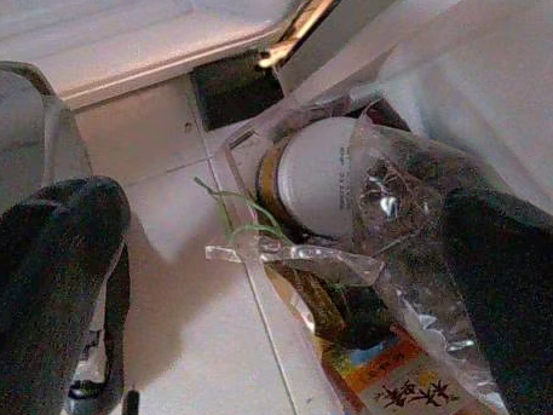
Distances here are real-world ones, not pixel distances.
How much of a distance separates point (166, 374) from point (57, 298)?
536mm

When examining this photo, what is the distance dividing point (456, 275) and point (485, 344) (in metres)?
0.013

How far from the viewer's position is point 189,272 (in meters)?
0.584

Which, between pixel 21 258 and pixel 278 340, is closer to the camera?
pixel 21 258

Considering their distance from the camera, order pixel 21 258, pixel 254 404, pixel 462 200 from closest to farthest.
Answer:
pixel 21 258 → pixel 462 200 → pixel 254 404

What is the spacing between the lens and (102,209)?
92mm

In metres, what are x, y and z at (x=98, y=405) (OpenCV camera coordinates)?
(-0.174, 0.193, 0.483)

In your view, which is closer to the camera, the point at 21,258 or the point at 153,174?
the point at 21,258

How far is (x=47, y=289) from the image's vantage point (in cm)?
6.8

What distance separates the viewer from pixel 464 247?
0.095 meters

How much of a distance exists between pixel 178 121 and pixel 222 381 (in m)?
0.305

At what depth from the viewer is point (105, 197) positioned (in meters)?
0.095

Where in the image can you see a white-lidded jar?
[323,171]

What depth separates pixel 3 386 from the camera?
2.42 inches

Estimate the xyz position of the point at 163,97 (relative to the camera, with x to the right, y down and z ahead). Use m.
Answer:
(-0.128, -0.125, 0.544)

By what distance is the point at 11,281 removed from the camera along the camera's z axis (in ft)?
0.207

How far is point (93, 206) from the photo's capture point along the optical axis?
0.087 metres

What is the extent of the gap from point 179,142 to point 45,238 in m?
0.522
